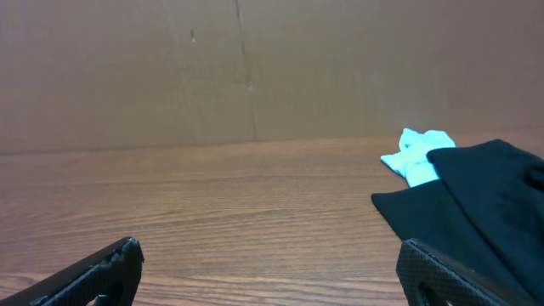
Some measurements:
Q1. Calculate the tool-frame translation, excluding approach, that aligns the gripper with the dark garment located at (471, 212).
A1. It's 24.5 centimetres to the right and 13.5 centimetres down in the gripper's frame.

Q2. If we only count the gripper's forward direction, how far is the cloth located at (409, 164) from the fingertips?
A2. The cloth located at (409, 164) is 34.2 centimetres ahead.

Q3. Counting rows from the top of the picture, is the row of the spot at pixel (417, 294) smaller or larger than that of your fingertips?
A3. The row number is larger for the spot at pixel (417, 294).

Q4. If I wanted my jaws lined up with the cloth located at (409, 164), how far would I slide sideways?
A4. Around 23.3 centimetres to the right.

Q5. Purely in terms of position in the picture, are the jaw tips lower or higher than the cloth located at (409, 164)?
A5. In the picture, the jaw tips appear lower than the cloth located at (409, 164).

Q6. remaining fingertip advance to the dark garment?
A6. About 20.2 centimetres along the axis.

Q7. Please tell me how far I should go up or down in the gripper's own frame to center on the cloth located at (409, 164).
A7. The up/down move of the end effector in its own frame that lines it up with the cloth located at (409, 164) is 14.0 centimetres down.

